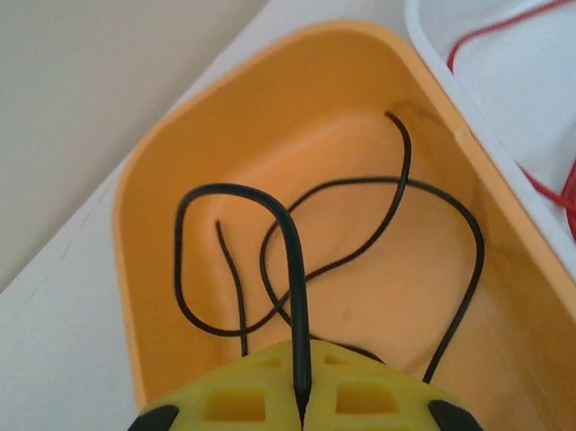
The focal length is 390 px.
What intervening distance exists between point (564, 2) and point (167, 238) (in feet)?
0.791

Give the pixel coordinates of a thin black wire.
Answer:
(299, 317)

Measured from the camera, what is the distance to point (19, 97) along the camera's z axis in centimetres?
25.0

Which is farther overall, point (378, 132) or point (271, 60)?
point (378, 132)

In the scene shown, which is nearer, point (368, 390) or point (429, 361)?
point (368, 390)

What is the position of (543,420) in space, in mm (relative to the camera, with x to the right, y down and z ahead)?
(101, 81, 150)

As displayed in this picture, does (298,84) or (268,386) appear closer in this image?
(268,386)

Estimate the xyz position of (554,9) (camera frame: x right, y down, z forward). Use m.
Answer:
(0.135, -0.105, 0.193)

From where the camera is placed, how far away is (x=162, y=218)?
0.223 metres

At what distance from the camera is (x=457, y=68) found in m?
0.204

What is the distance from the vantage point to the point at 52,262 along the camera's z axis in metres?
0.316

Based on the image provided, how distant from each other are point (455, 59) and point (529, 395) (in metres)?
0.165

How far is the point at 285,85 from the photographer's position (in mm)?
203

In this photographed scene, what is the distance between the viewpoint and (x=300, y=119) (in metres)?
0.225

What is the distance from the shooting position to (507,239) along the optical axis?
0.438ft

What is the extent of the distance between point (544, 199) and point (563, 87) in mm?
59

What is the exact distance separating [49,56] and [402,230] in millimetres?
237

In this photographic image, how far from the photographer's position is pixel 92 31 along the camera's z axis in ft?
0.816
